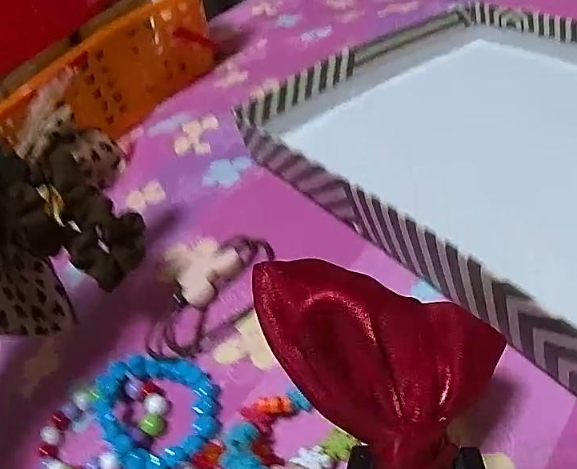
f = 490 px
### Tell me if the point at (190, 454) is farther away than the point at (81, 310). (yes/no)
no

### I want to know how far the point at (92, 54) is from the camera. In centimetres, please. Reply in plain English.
Close to 48.3 cm.

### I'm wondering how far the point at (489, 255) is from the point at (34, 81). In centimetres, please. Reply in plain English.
Estimated: 44.7 cm.

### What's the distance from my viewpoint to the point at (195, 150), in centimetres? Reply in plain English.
It's roughly 40.4 cm from the lens.

